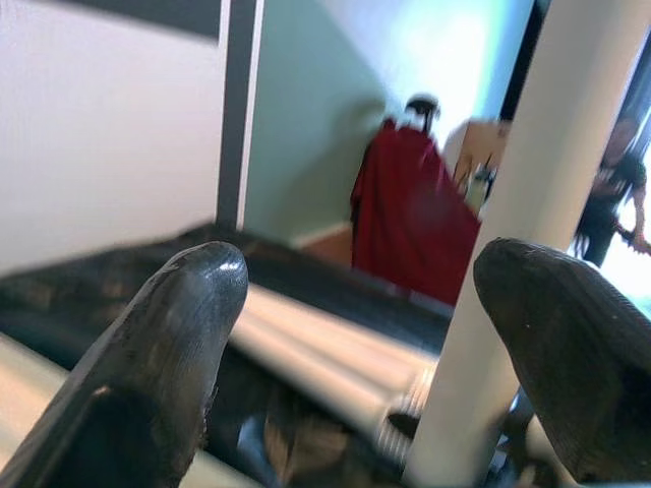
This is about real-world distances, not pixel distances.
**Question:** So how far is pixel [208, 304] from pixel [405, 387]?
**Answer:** Roughly 35.8 cm

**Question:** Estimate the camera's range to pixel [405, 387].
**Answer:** Roughly 39.8 cm

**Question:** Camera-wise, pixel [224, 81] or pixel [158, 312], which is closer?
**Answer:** Pixel [158, 312]

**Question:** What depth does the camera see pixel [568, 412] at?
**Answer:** Roughly 6.9 cm

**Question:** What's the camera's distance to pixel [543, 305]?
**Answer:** Roughly 7.4 cm

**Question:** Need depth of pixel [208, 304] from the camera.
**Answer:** Roughly 7.8 cm

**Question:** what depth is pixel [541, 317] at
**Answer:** Roughly 7.5 cm

